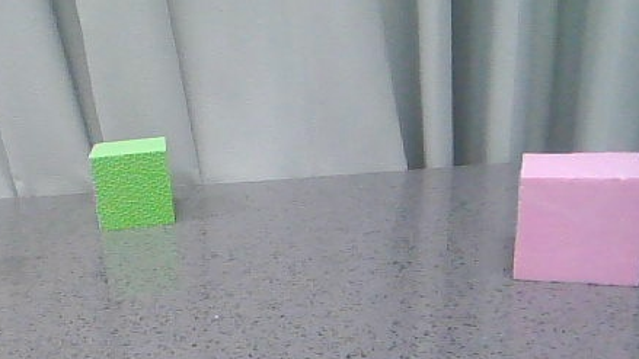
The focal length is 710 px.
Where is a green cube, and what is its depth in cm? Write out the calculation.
Location: (130, 167)
Endpoints: (96, 188), (169, 179)
Size in the image = √((169 - 96)² + (188 - 179)²) = 74 px
Actual size ≈ 5.8 cm
Distance = focal length × actual size / size in the image = 710 × 5.8 / 74 = 55.6 cm
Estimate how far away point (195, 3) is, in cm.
65.1
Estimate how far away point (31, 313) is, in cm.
42.8
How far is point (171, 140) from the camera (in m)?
0.678
